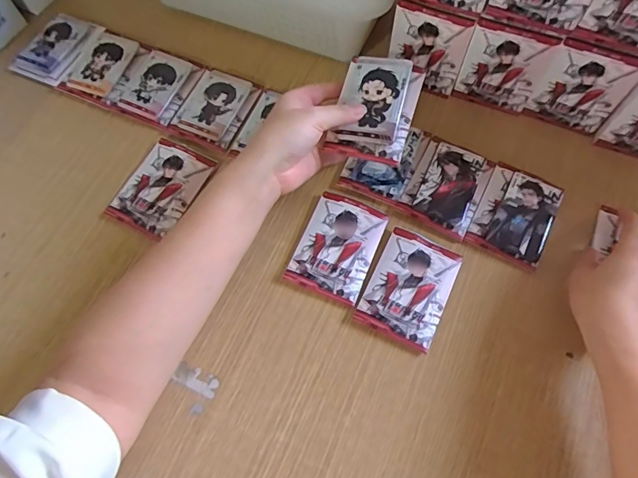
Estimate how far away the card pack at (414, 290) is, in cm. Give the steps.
Edges: (434, 242), (389, 335)
True size: about 9.8 cm
Size in pixels = sqrt((434 - 389)^2 + (335 - 242)^2) = 103 px
Focal length: about 440 px
Distance = focal length * true size / size in pixels = 440 * 9.8 / 103 = 41.9 cm
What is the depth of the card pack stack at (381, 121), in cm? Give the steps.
Edges: (389, 58), (360, 158)
True size: about 9.6 cm
Size in pixels = sqrt((389 - 360)^2 + (158 - 58)^2) = 104 px
Distance = focal length * true size / size in pixels = 440 * 9.6 / 104 = 40.6 cm
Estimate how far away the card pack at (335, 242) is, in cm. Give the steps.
Edges: (355, 200), (318, 292)
True size: about 9.8 cm
Size in pixels = sqrt((355 - 318)^2 + (292 - 200)^2) = 99 px
Distance = focal length * true size / size in pixels = 440 * 9.8 / 99 = 43.6 cm
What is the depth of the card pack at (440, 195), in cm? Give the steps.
Edges: (471, 151), (431, 226)
True size: about 8.8 cm
Size in pixels = sqrt((471 - 431)^2 + (226 - 151)^2) = 85 px
Distance = focal length * true size / size in pixels = 440 * 8.8 / 85 = 45.6 cm
